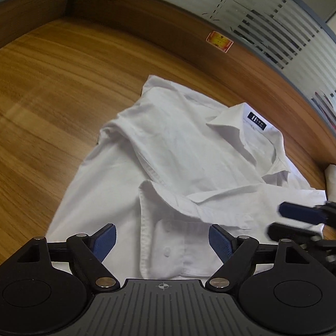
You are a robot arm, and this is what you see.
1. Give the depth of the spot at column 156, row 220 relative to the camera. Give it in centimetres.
Somewhere near 21.4 centimetres.
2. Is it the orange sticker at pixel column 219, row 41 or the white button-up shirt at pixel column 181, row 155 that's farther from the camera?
The more distant is the orange sticker.
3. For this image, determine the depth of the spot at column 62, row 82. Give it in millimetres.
269 millimetres or so.
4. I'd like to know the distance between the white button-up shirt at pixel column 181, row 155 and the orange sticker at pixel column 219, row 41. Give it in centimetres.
Close to 33.8 centimetres.
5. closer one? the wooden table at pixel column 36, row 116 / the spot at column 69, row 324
It looks like the spot at column 69, row 324 is nearer.
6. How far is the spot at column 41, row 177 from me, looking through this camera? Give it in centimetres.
The camera is 19.9 centimetres from the spot at column 41, row 177.
